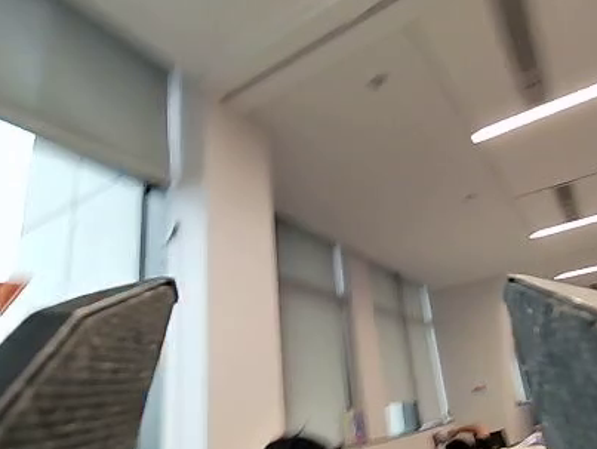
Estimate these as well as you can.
Q: Quick one: depth of the point at (548,386)?
A. 4.7 inches
B. 2.8 inches
A: B.
Q: Not the pixel distance, the real one: how far is the point at (559,430) from the point at (48,365)?
A. 2.1 inches
B. 3.1 inches
A: B.
Q: Range to the point at (129,307)?
A. 3.2 inches
B. 5.4 inches
A: A.
Q: If you stretched a string from the point at (51,351) straight to the point at (129,307), how long would it be?
A. 0.7 inches
B. 2.8 inches
C. 1.8 inches
D. 1.1 inches
A: A.
Q: How far apart, point to point, are the point at (547,328) and the point at (64,411)?
A. 3.1 inches
B. 6.1 inches
C. 1.5 inches
A: A.
Q: What's the depth to the point at (48,365)?
A. 5.1 inches
B. 2.5 inches
A: B.
